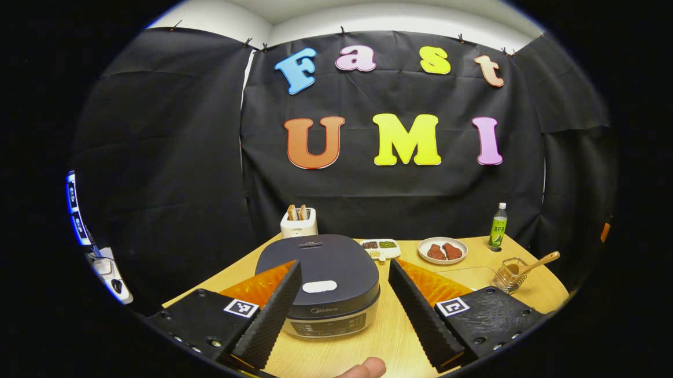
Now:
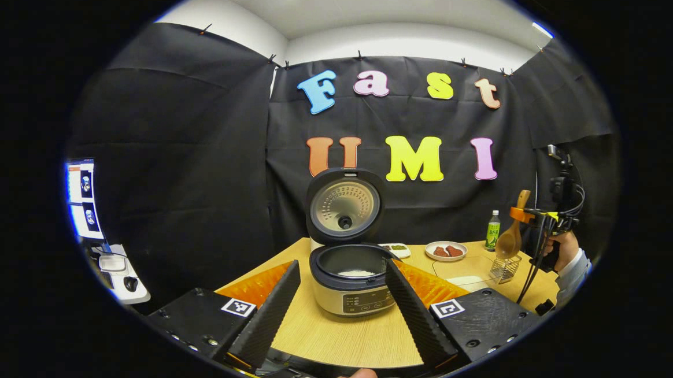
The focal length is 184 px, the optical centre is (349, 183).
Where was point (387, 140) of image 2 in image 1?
[375, 118]
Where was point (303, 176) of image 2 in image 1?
[281, 162]
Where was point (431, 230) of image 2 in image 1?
[428, 223]
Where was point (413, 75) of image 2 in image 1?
[404, 49]
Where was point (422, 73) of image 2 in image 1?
[414, 47]
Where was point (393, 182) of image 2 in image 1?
[382, 166]
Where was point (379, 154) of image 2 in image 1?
[366, 135]
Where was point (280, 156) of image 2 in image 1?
[256, 142]
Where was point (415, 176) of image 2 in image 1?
[408, 159]
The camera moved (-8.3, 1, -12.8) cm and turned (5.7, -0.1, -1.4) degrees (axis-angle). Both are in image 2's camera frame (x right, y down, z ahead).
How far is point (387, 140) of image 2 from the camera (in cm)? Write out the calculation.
Match in image 1: (375, 118)
Lens distortion: too large to triangulate
Estimated depth ≈ 100.2 cm
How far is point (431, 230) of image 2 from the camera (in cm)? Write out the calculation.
Match in image 1: (428, 223)
Lens distortion: too large to triangulate
Estimated depth ≈ 95.7 cm
